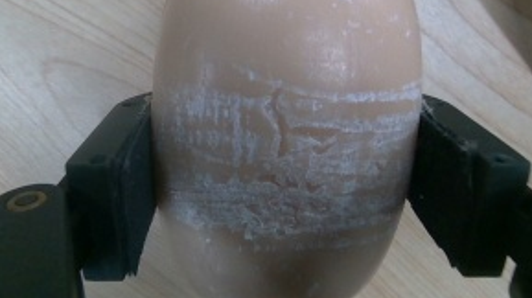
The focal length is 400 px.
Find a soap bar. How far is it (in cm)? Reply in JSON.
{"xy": [286, 116], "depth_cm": 6.6}
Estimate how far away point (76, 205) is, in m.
0.066
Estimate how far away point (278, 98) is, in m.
0.065
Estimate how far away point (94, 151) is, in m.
0.068
